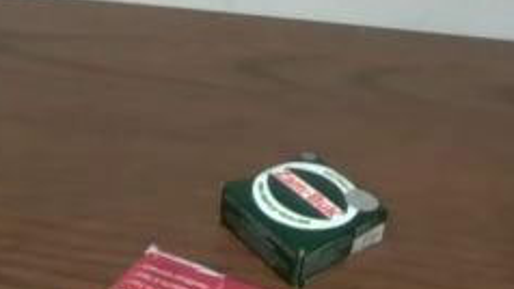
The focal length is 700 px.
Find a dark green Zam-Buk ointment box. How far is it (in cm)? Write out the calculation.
Position in the image: (303, 216)
Edges: (259, 173), (347, 255)
Size in pixels = sqrt((347 - 259)^2 + (255 - 173)^2) = 120 px
Physical size ≈ 6.2 cm
Depth = focal length * physical size / size in pixels = 700 * 6.2 / 120 = 36.2 cm
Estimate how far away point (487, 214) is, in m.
0.41
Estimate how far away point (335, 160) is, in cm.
44.2
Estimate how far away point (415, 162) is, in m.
0.45
